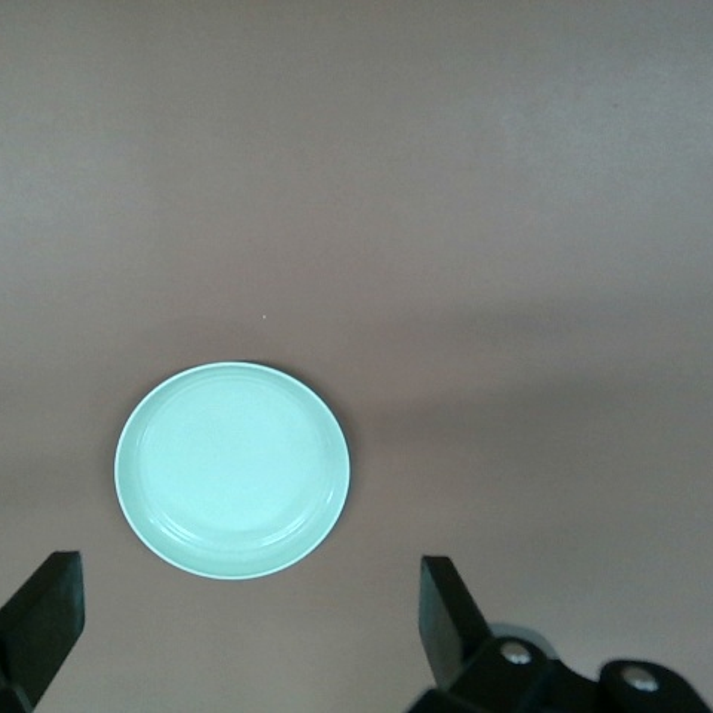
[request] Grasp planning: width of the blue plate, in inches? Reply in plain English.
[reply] The true width of the blue plate is 7.8 in.
